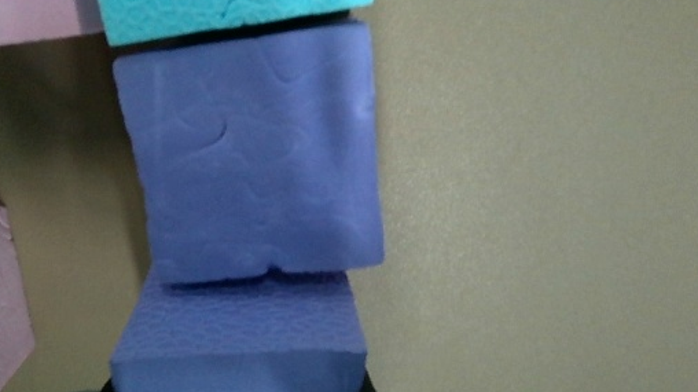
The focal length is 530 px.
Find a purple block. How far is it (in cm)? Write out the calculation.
Position in the image: (253, 135)
Opposite edges: (141, 176), (375, 141)
Size in pixels = √((375 − 141)² + (176 − 141)²) = 237 px
Real size ≈ 5.7 cm
Depth = focal length × real size / size in pixels = 530 × 5.7 / 237 = 12.7 cm
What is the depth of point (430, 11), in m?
0.166
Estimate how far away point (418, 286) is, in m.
0.195
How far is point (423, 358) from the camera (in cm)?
20.5
